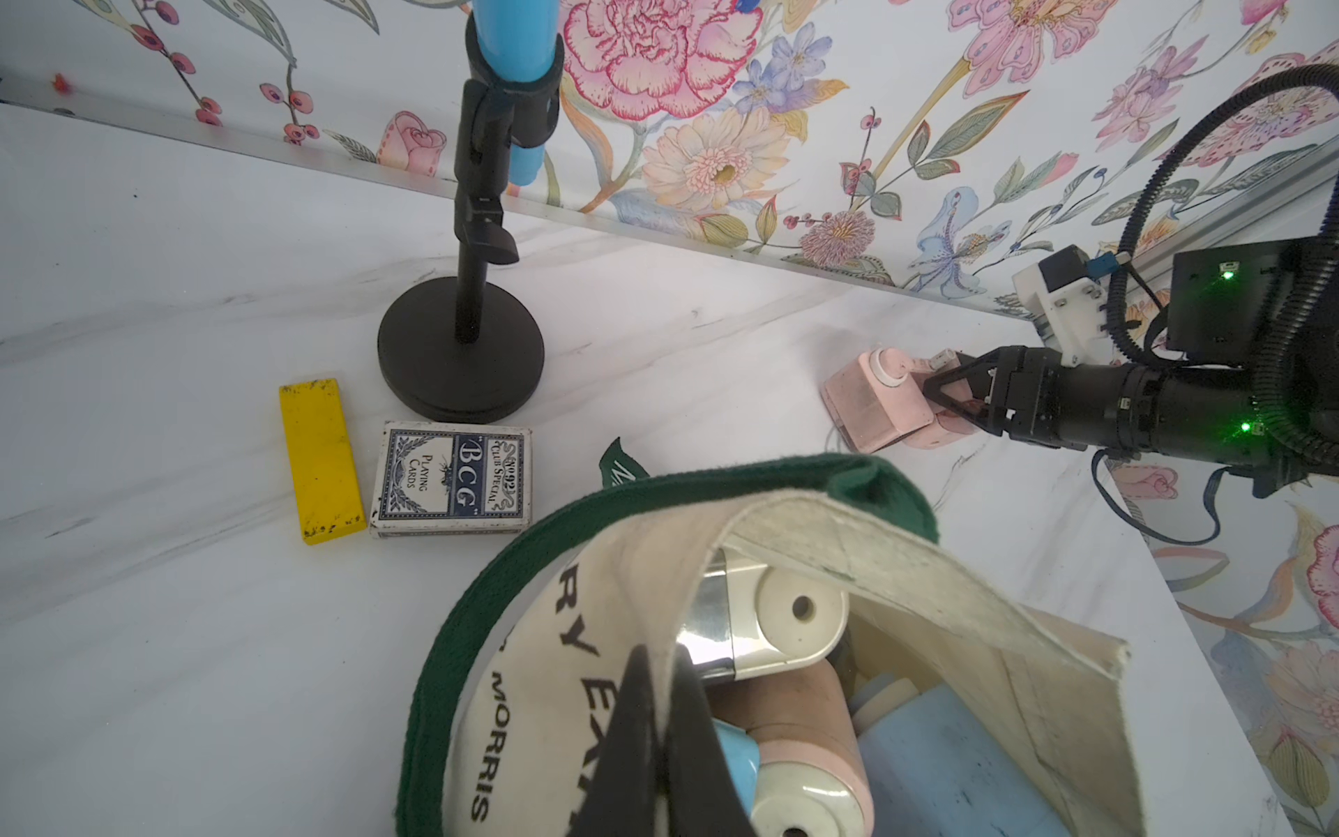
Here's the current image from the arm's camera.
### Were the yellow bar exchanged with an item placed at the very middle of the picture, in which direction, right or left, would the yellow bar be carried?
Right

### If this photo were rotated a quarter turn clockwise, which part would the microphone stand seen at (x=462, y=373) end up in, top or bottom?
Top

